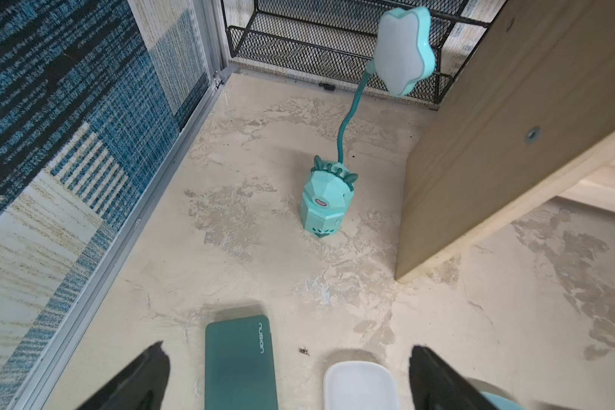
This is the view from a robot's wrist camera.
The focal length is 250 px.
<question>Tell me the sideways offset of the translucent white case seen at [362, 402] relative to the end effector. (Unit: cm) Answer in JSON. Count right as positive.</question>
<answer>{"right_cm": 7.6}</answer>
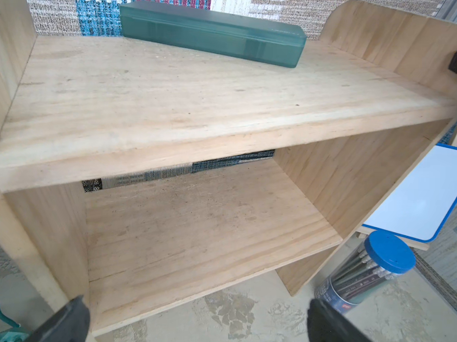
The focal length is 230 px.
<question>Tell me the sideways offset of the dark green pencil case seen at [213, 32] relative to the end effector. (Unit: cm) Answer in JSON. Use signs: + is right.</question>
<answer>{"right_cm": 1.3}</answer>
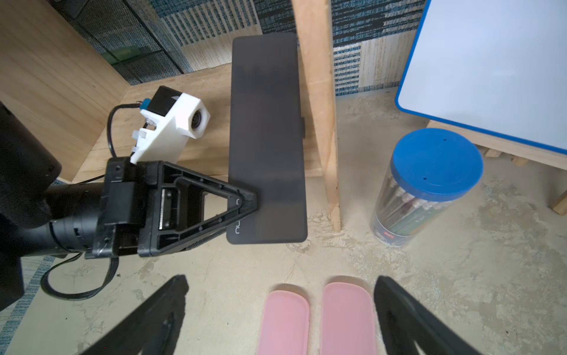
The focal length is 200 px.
<question>Tell me the sideways offset of the black pencil case seen at [266, 138] relative to the end effector. (Unit: cm) Answer in JSON. Count right as positive.</question>
<answer>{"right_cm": -1.5}</answer>
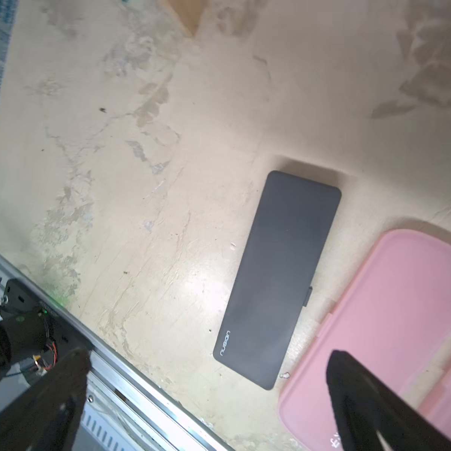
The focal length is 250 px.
<question>Tell me the sideways offset of the black pencil case seen at [279, 273] relative to the end effector. (Unit: cm) Answer in JSON. Positive means right.</question>
<answer>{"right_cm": 6.8}</answer>
